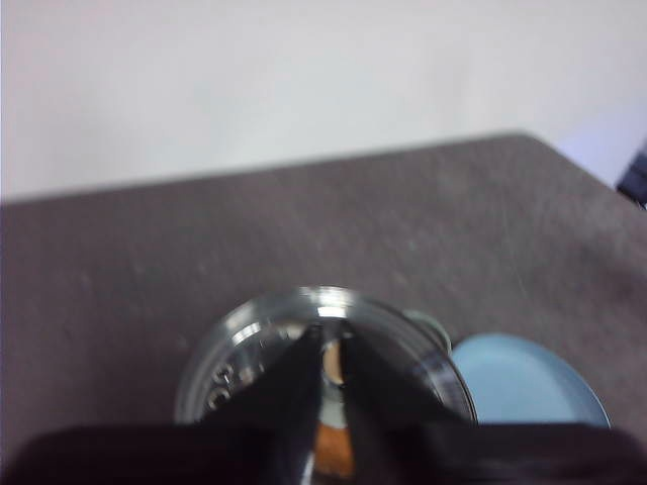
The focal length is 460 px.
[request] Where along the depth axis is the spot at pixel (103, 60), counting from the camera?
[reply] 61 cm
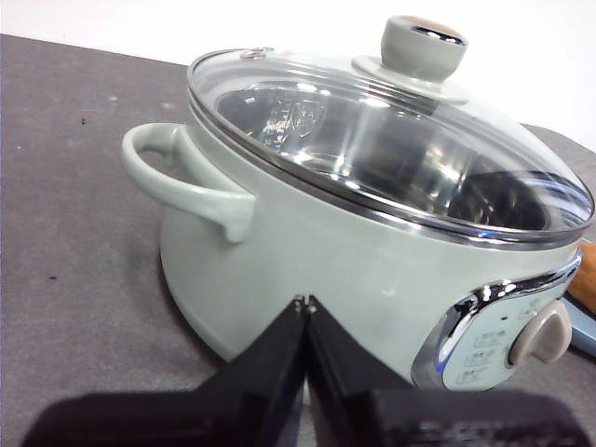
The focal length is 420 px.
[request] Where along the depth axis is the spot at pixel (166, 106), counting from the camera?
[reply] 54 cm
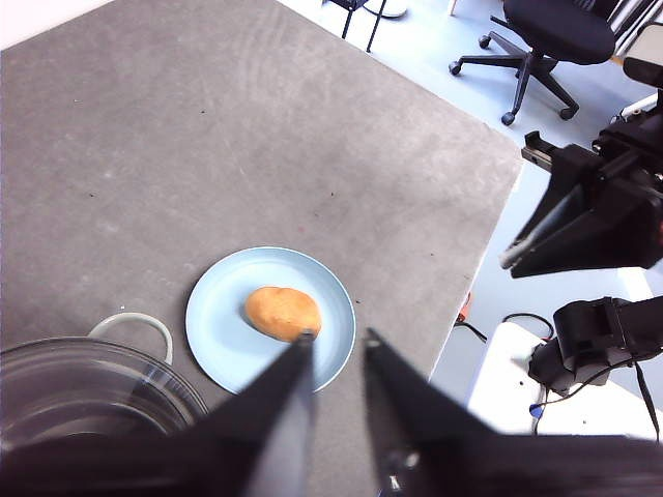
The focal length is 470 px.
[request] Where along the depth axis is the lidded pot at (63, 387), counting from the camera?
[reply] 38 cm
